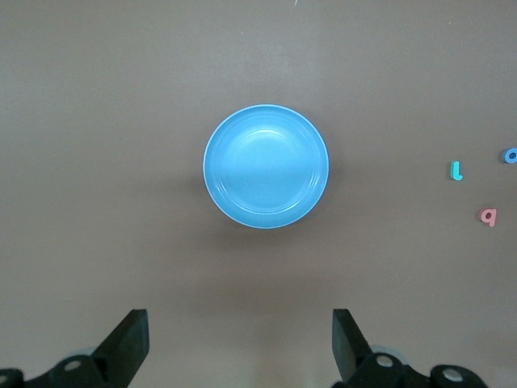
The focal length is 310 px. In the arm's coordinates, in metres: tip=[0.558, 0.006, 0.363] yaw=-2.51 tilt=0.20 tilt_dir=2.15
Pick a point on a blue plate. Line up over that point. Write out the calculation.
Blue plate: pixel (266, 159)
Going straight down, the gripper lands at: (256, 172)
Gap right in the picture ≈ 0.017 m
Gap up in the picture ≈ 0.021 m
Picture right, in the arm's axes = (cos(yaw), sin(yaw)) = (cos(-2.51), sin(-2.51)) = (-0.807, -0.590)
Picture up, in the arm's axes = (-sin(yaw), cos(yaw)) = (0.590, -0.807)
Move = gap right * picture right + gap up * picture up = 0.017 * (-0.807, -0.590) + 0.021 * (0.590, -0.807) = (-0.001, -0.027) m
Goal = tip + move = (0.558, 0.006) + (-0.001, -0.027) = (0.557, -0.021) m
Distance to move = sqrt((-0.001)^2 + (-0.027)^2) = 0.027 m
Lined up before moving (within 0.02 m)? 0.027 >= 0.02, so no
